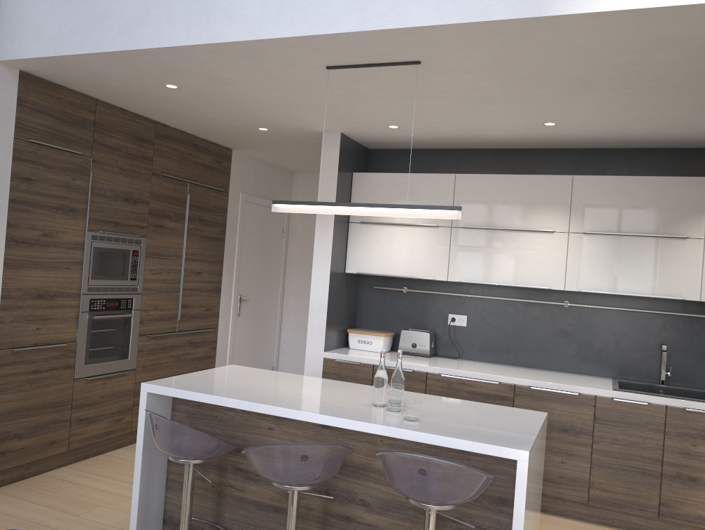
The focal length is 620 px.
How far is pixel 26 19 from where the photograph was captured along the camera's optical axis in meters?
3.43

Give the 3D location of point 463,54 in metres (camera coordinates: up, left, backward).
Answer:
(0.96, -0.51, -2.84)

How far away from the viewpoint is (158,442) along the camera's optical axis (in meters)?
2.75

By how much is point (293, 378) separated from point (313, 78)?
165cm

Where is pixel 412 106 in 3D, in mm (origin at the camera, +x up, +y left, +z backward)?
(966, -367, -3781)

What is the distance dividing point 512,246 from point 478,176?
0.57 metres

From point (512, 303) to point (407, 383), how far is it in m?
1.05

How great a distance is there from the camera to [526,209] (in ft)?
14.4

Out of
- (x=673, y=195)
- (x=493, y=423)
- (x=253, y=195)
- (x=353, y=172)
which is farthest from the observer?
(x=253, y=195)

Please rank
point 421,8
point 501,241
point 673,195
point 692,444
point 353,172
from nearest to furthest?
1. point 421,8
2. point 692,444
3. point 673,195
4. point 501,241
5. point 353,172

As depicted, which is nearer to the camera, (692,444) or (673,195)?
(692,444)

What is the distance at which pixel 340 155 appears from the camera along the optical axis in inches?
184

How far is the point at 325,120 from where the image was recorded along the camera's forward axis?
170 inches

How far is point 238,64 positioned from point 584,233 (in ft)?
8.34

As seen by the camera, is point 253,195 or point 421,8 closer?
point 421,8

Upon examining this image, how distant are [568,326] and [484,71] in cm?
226

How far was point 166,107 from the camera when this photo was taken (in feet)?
14.1

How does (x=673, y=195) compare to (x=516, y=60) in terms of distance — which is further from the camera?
(x=673, y=195)

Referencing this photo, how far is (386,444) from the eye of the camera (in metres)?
2.76

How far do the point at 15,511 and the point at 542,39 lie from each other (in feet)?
11.9

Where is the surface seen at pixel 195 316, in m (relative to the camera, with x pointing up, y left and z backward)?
(-0.45, 1.36, -5.38)

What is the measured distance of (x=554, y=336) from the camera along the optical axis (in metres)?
4.60

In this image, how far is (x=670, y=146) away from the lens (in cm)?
432
